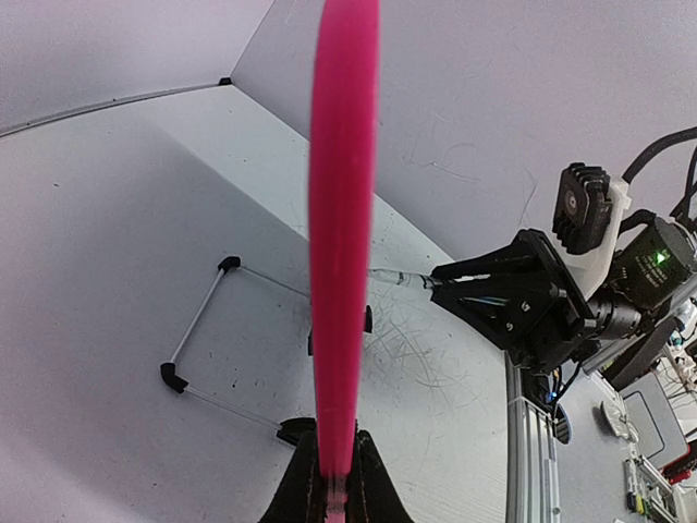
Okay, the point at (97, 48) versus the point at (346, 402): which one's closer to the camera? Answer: The point at (346, 402).
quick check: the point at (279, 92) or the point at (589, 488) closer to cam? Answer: That's the point at (589, 488).
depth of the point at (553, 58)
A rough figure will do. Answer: Around 20 in.
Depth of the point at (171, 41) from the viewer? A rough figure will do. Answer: The point at (171, 41) sits about 19 in away.
